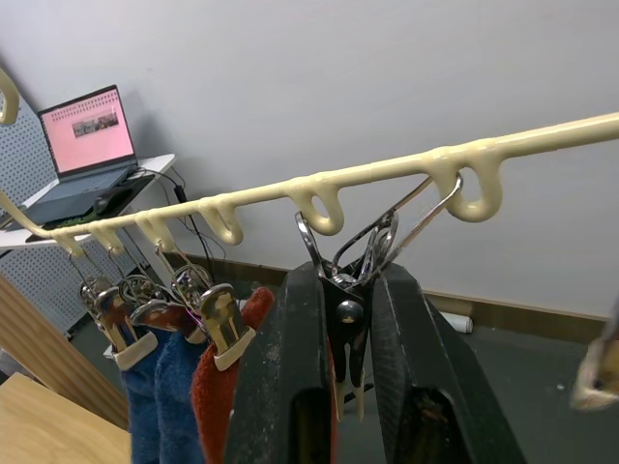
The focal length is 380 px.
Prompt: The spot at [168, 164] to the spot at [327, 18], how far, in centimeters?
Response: 59 centimeters.

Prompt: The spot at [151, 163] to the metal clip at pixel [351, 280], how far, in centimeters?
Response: 114 centimeters.

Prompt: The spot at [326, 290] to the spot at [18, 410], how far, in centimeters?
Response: 55 centimeters.

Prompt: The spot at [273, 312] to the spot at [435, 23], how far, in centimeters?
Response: 79 centimeters.

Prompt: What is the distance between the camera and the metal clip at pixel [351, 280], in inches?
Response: 4 inches.

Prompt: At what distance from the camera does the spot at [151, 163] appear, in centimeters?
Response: 111 centimeters.

